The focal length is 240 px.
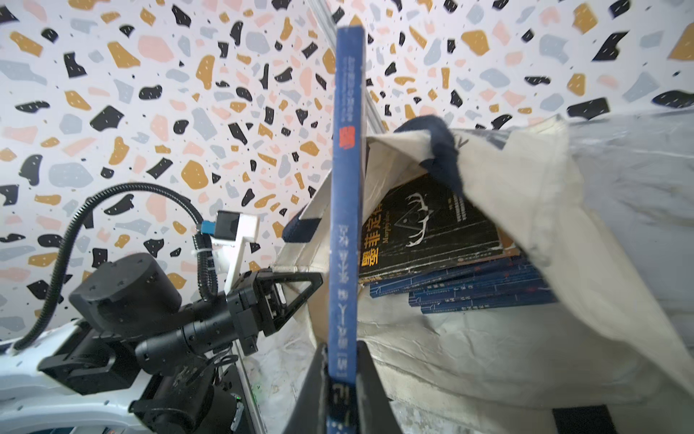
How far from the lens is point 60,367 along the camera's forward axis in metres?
0.247

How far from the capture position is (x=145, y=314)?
23.3 centimetres

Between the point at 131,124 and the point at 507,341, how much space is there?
76.4cm

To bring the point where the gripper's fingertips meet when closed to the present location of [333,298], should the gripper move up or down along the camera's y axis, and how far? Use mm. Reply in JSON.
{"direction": "up", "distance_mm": 27}

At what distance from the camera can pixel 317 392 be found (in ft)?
0.226

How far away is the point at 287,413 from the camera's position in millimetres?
369

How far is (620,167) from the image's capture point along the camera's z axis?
1.139 ft

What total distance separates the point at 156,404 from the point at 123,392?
4.7 cm

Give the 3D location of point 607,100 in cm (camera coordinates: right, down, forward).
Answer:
(46.9, -19.1, 42.9)

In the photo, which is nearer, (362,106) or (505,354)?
(362,106)

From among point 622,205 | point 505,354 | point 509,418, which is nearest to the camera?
point 509,418

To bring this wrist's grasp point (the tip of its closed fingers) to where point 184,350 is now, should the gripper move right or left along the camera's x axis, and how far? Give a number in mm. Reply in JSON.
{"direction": "left", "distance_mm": 169}

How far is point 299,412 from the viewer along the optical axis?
0.063 meters

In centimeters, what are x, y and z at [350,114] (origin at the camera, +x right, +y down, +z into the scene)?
(0.3, -2.9, 7.4)

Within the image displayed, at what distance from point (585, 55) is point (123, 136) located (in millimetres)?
900

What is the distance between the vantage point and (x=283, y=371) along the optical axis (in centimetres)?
42.7

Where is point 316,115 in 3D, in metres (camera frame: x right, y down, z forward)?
(-0.078, -0.286, 0.744)

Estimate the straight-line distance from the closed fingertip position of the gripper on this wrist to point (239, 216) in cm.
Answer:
22.6

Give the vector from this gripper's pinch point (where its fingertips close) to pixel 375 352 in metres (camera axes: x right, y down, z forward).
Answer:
(0.039, 0.100, 0.191)

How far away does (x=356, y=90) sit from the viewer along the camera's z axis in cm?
7.3

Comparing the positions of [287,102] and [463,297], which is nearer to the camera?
[463,297]

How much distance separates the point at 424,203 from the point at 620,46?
395mm

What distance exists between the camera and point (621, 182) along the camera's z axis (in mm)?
333

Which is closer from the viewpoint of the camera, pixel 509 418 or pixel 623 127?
pixel 509 418

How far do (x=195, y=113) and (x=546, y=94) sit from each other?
771mm

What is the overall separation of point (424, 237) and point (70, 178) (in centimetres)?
69.1

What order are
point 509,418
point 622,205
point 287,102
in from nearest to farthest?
point 509,418
point 622,205
point 287,102
